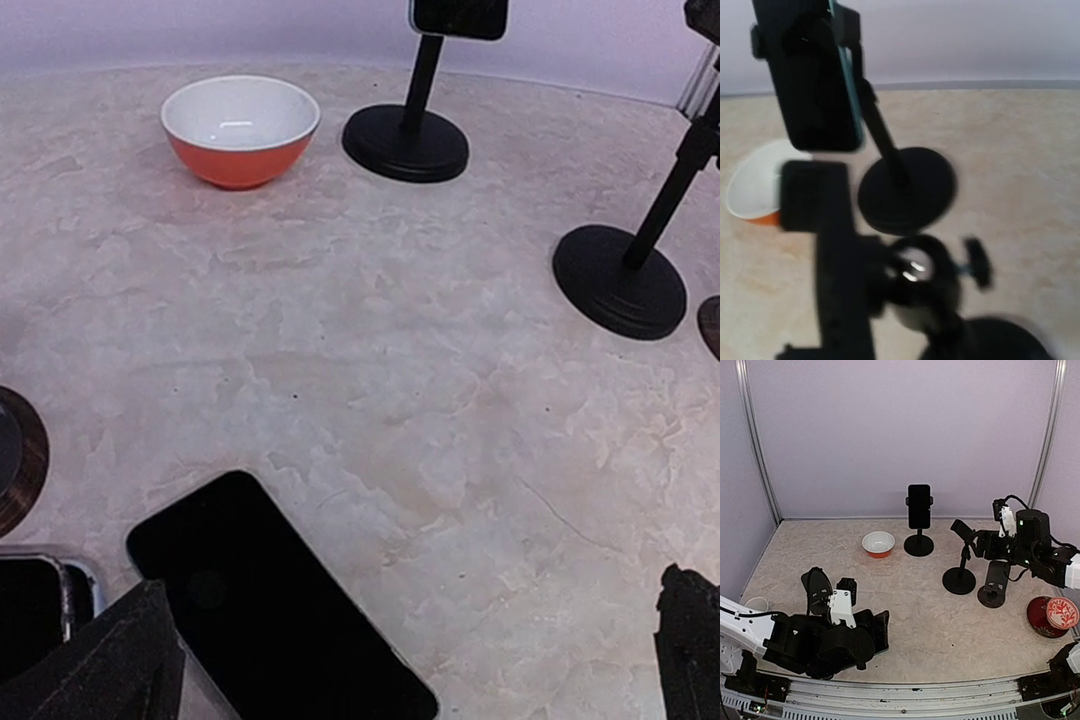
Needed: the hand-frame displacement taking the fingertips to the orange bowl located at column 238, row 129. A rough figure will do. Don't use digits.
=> Left: fourteen centimetres / up: four centimetres / forward: thirty-nine centimetres
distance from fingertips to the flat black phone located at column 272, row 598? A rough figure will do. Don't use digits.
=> Fifteen centimetres
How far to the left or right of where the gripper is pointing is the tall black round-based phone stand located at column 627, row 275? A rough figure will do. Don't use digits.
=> Right: sixteen centimetres
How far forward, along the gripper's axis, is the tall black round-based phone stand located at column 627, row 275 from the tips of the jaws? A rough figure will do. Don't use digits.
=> Thirty-two centimetres
